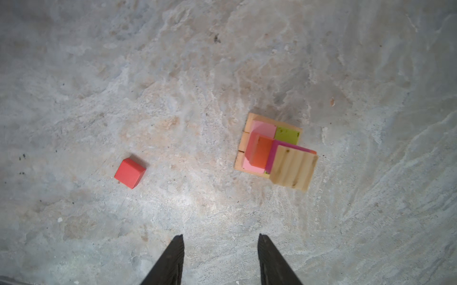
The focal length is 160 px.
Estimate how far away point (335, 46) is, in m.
0.21
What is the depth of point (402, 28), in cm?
20.6
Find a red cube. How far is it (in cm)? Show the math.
Pixel: (131, 171)
Opposite edges: (119, 166), (140, 179)
Apparent size = √((140 − 119)² + (179 − 166)²) = 25 px
Real size ≈ 3.3 cm
Depth = focal length × real size ÷ apparent size = 160 × 3.3 ÷ 25 = 21.1 cm
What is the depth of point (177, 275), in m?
0.08
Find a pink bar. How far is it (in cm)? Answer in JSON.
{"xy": [272, 154], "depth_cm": 15.1}
